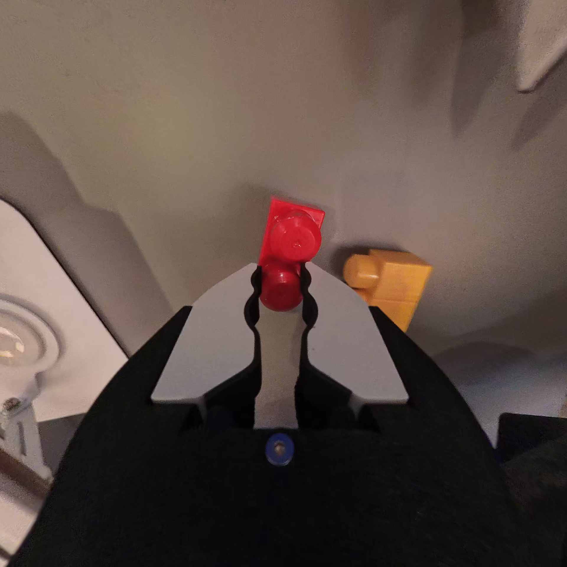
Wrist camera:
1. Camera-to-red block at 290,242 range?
Looking through the camera, the red block at 290,242 is about 122 mm away.
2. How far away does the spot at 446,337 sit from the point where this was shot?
Seen from the camera, the spot at 446,337 lies at a depth of 252 mm.
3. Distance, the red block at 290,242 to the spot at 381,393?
The segment joining the red block at 290,242 and the spot at 381,393 has a length of 81 mm.
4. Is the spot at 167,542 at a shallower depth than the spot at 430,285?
Yes
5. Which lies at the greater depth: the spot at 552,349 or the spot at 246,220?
Comparing the spot at 246,220 and the spot at 552,349, the more distant object is the spot at 552,349.
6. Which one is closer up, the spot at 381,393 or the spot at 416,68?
For the spot at 381,393 versus the spot at 416,68, closer to the camera is the spot at 381,393.
